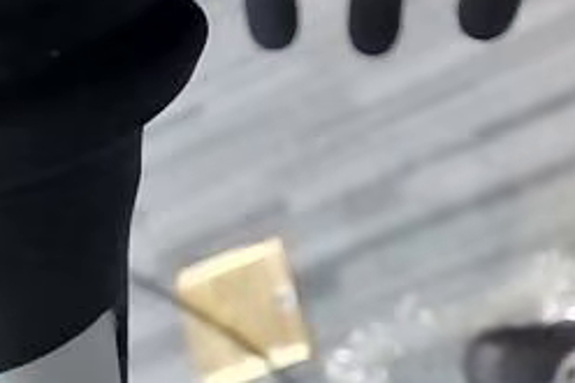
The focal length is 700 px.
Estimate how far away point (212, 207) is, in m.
0.673
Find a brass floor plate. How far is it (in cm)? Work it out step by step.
Position in the image: (272, 321)
Endpoints: (186, 331), (298, 301)
Size in pixels = sqrt((298 - 186)^2 + (331 - 301)^2) = 116 px
True size ≈ 11.5 cm
Distance = focal length * true size / size in pixels = 700 * 11.5 / 116 = 69.4 cm
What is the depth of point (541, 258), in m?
0.607
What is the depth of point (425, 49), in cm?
64.2
